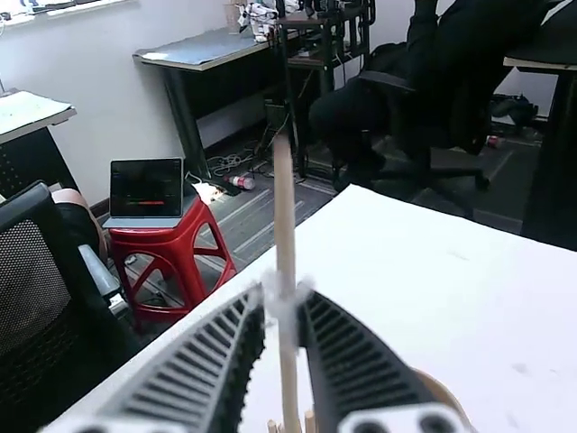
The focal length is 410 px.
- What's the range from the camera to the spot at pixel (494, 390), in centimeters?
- 40.3 cm, roughly.
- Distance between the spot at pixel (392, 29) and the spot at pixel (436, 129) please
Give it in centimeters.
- Straight line: 94.7 cm.
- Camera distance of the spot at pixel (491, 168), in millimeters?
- I'd say 2148 mm.
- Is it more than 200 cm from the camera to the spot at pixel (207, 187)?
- yes
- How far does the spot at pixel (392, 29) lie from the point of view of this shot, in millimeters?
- It's about 2296 mm away.
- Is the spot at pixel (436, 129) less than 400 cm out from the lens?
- yes
